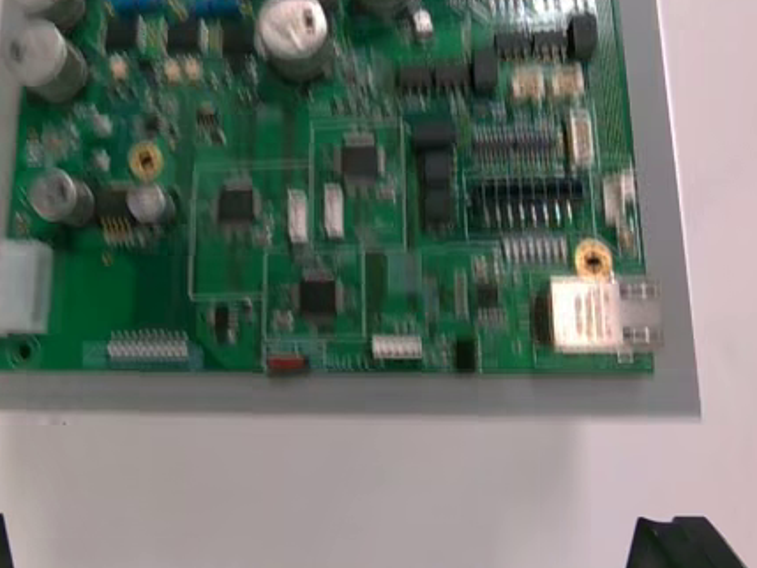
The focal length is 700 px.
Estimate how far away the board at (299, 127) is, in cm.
19.8
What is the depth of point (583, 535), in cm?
28.7
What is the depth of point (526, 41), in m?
0.189
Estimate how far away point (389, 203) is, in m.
0.187
